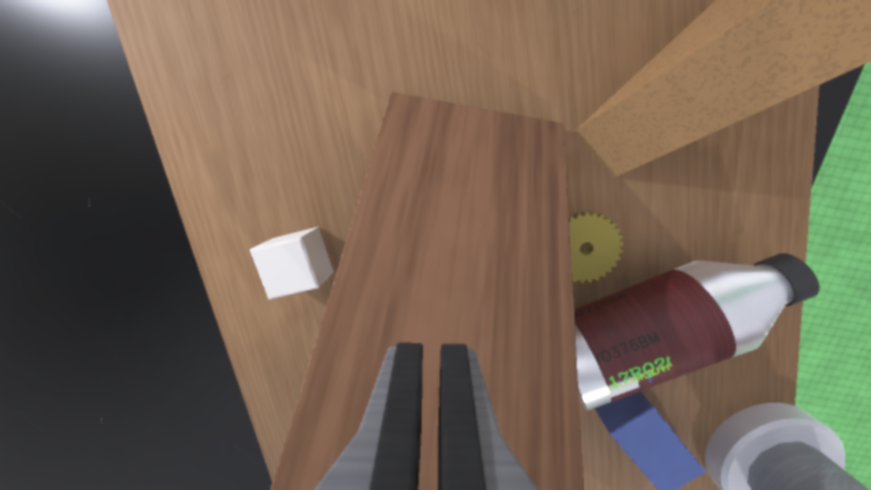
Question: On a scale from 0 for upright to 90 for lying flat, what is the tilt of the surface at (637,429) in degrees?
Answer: 90 deg.

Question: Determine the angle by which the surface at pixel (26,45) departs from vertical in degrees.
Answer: 90 deg.

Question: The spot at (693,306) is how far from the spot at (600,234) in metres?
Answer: 0.07 metres.

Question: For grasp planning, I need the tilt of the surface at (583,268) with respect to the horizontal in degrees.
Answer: 0 deg.

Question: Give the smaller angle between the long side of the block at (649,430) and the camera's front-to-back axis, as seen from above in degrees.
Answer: 44 deg.

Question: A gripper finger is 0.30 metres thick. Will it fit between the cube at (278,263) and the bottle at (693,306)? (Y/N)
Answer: N.

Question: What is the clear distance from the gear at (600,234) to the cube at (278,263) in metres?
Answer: 0.15 metres.

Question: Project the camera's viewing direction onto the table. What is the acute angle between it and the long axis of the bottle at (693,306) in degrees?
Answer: 61 deg.

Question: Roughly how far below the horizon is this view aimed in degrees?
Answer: 76 deg.

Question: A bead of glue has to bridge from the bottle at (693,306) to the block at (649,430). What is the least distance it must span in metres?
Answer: 0.03 metres.

